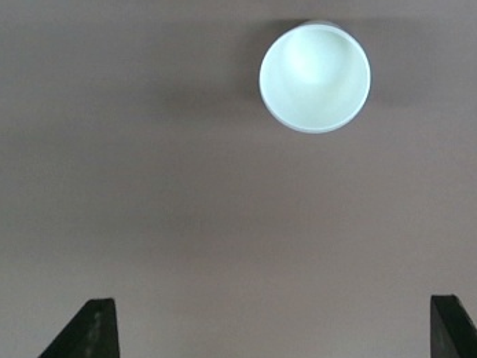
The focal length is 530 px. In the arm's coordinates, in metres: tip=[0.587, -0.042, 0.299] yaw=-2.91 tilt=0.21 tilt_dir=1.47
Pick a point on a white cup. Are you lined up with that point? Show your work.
White cup: at (315, 66)
Going straight down, the gripper lands at: (312, 89)
Offset right in the picture ≈ 0.003 m
Offset up in the picture ≈ 0.016 m
Picture right, in the arm's axes = (cos(yaw), sin(yaw)) = (cos(-2.91), sin(-2.91)) = (-0.973, -0.230)
Picture up, in the arm's axes = (-sin(yaw), cos(yaw)) = (0.230, -0.973)
Move = offset right * picture right + offset up * picture up = 0.003 * (-0.973, -0.230) + 0.016 * (0.230, -0.973) = (0.001, -0.016) m
New position = tip + move = (0.587, -0.042) + (0.001, -0.016) = (0.588, -0.058) m
Distance to move = sqrt(0.001^2 + (-0.016)^2) = 0.016 m
Lined up (within 0.02 m)? 0.016 < 0.02, so yes
